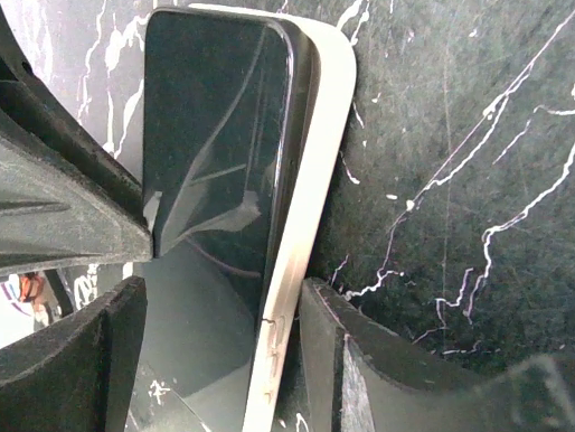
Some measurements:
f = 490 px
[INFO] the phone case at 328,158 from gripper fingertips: 5.1 cm
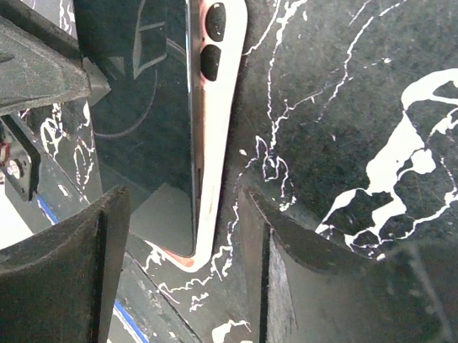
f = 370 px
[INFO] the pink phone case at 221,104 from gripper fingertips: 4.3 cm
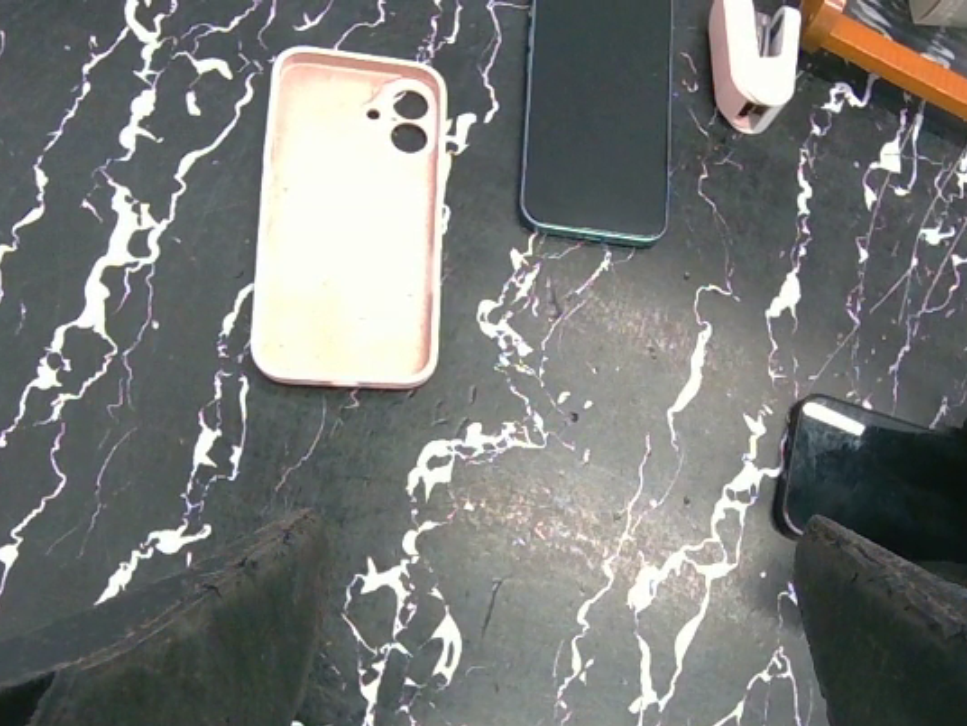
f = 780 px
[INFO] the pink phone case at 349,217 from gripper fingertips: 24.3 cm
